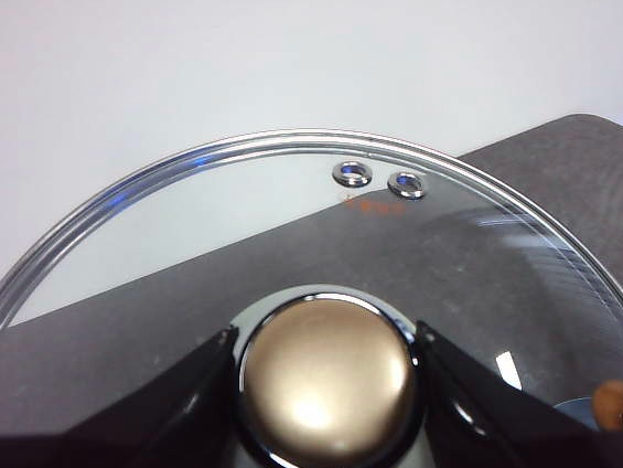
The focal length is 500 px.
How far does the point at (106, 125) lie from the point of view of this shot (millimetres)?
The camera is 721 millimetres from the point at (106, 125).
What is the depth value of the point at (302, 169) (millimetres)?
Looks like 910 millimetres.
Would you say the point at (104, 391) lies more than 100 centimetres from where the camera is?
no
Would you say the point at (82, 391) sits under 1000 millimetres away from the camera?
yes
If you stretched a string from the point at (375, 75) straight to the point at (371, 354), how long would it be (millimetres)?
Around 811 millimetres, point to point.
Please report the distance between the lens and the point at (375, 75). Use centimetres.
Its depth is about 85.0 centimetres.
